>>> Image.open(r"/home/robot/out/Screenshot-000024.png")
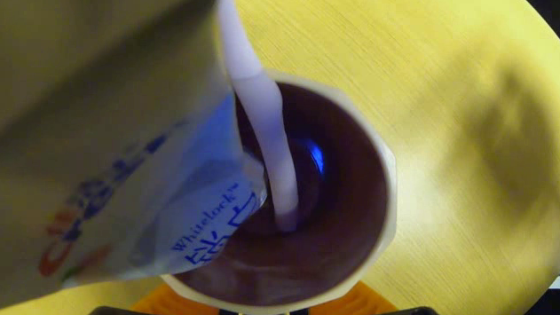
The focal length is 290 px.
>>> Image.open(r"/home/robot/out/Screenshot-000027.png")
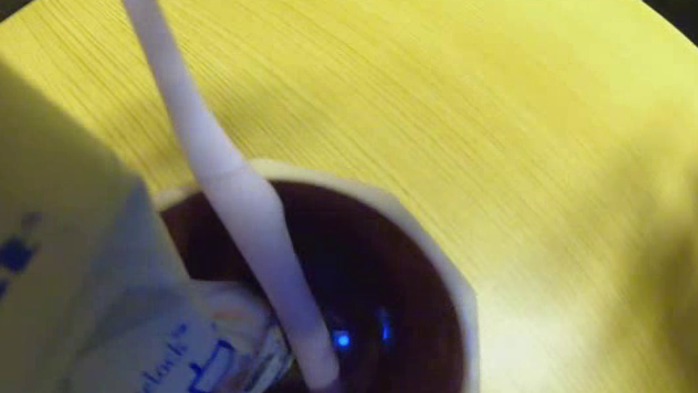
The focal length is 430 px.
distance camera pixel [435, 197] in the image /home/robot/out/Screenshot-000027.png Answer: 0.193 m
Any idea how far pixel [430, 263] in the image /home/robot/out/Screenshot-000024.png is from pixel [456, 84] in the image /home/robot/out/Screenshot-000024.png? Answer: 0.184 m
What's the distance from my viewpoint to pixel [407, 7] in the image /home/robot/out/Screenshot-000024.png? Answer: 0.226 m
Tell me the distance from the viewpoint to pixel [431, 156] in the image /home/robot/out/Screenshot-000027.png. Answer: 0.201 m
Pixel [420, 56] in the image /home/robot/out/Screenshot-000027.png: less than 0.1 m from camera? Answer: no
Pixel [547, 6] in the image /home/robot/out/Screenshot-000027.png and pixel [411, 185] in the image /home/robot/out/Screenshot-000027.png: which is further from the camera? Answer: pixel [547, 6] in the image /home/robot/out/Screenshot-000027.png
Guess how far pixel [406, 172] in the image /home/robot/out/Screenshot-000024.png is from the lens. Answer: 0.213 m
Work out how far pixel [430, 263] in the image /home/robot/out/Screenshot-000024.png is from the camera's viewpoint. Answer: 0.208 m
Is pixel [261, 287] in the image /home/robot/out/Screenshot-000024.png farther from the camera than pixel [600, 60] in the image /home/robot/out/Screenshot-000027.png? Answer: no
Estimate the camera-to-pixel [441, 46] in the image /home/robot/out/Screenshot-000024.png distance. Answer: 0.224 m
